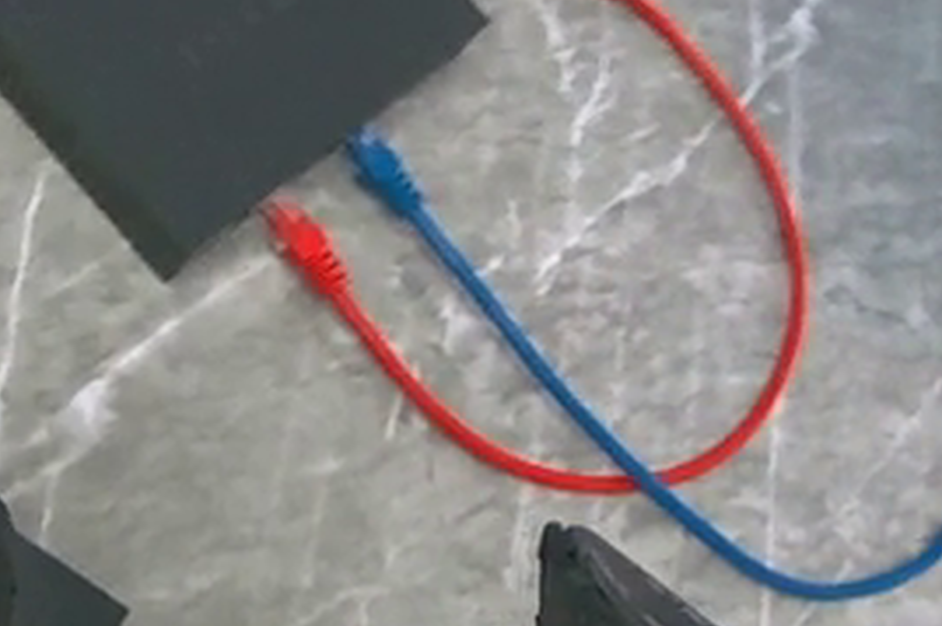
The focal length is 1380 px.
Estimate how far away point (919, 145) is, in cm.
61.6
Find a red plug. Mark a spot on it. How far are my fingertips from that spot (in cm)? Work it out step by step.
Where the fingertips would meet: pixel (273, 549), depth ≈ 14.9 cm
Red plug: pixel (306, 246), depth ≈ 44.2 cm
Ahead = object depth − fingertip depth = 44.2 − 14.9 = 29.3 cm
Right of the fingertips ≈ -0.1 cm
Down from the fingertips ≈ -6.3 cm
Straight-line distance = √(ahead² + right² + down²) = √(29.3² + (-0.1)² + (-6.3)²) = 30.0 cm
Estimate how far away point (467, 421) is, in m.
0.465
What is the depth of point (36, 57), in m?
0.408
